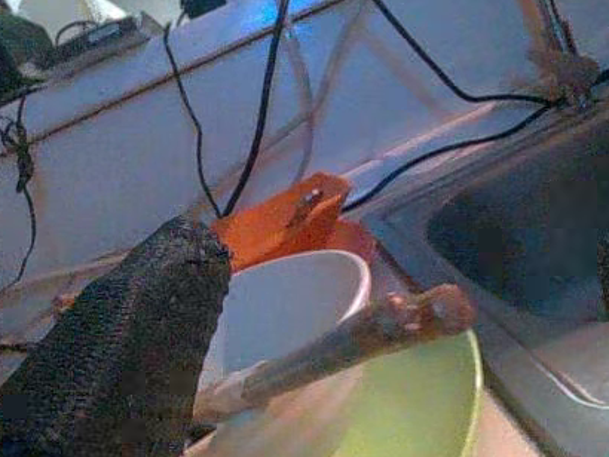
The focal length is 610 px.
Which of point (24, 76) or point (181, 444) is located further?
point (24, 76)

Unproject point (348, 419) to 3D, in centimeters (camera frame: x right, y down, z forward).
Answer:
(1.3, 5.7, 18.2)

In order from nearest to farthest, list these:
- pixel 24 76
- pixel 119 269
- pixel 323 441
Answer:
pixel 119 269, pixel 323 441, pixel 24 76

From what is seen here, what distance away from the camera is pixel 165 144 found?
0.590 m

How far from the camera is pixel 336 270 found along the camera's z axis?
24.4cm

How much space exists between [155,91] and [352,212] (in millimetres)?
220

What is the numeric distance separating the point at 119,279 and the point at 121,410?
0.060 ft

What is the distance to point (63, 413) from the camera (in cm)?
6.3

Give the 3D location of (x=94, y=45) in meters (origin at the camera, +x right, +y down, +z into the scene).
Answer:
(-0.179, -0.157, 0.532)

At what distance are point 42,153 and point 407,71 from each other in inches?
14.08

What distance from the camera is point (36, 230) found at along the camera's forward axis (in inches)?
23.90

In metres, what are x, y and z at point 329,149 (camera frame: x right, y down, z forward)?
(0.025, -0.080, 0.612)

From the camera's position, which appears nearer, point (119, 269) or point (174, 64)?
point (119, 269)

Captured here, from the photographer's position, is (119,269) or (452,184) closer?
(119,269)

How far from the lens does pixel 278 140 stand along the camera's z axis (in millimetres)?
599

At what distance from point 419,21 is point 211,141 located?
0.771 ft

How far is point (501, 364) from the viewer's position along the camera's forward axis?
24.4 cm

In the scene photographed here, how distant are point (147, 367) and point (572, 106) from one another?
597 mm

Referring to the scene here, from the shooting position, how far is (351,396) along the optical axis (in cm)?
18.0

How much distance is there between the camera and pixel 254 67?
57.8 centimetres

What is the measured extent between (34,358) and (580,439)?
171 millimetres

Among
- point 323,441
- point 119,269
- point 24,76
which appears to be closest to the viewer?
point 119,269

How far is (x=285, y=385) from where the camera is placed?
14.5cm
